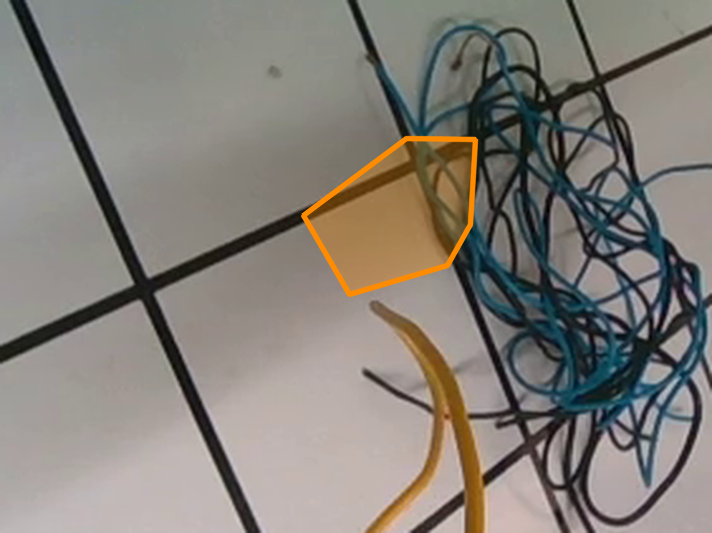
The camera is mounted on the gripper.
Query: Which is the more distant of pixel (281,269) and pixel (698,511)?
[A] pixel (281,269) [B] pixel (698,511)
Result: B
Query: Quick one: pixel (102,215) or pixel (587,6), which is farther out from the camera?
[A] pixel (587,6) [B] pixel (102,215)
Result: A
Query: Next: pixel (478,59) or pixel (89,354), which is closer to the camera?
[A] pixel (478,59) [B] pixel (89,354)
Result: B
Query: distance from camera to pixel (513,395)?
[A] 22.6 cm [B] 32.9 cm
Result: B
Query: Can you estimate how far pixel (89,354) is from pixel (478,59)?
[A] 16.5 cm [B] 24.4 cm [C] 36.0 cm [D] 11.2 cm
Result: A
